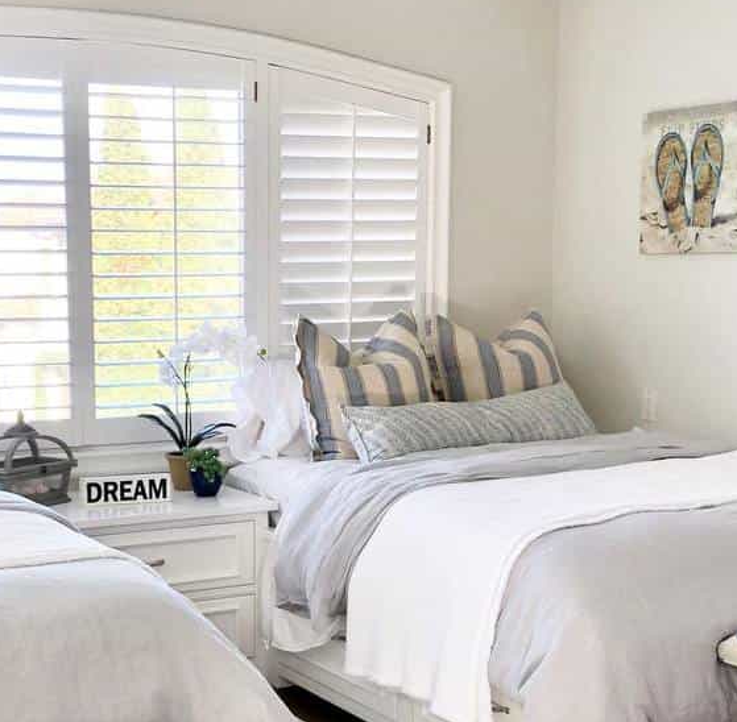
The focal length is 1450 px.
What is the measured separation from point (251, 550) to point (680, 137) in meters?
1.89

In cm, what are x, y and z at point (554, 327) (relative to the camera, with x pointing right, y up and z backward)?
(67, 12, -524)

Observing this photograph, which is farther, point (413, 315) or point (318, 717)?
point (413, 315)

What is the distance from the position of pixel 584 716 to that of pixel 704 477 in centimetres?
106

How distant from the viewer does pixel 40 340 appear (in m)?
4.29

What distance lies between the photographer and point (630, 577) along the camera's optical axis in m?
3.01

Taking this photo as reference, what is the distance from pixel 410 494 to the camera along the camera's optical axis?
3595 millimetres

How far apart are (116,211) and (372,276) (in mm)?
920

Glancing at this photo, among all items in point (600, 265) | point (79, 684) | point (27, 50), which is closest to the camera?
point (79, 684)

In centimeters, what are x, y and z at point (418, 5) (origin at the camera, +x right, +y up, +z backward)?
(17, 117, -487)

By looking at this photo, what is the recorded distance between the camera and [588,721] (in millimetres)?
2850

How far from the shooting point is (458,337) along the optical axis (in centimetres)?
458

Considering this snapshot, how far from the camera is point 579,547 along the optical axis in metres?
3.06

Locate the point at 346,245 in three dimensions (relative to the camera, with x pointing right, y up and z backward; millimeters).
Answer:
(-73, 377, -4798)

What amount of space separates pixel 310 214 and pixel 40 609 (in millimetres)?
2463

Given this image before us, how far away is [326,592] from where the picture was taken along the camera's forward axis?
3672mm

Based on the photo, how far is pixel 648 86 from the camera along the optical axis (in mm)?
4794

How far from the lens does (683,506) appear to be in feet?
11.0

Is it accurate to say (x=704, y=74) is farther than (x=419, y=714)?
Yes

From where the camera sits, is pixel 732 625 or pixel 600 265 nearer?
pixel 732 625

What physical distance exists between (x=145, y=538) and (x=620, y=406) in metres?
1.80

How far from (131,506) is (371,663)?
0.92 meters

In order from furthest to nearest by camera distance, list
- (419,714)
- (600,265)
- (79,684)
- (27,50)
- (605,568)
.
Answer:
(600,265) > (27,50) > (419,714) > (605,568) > (79,684)
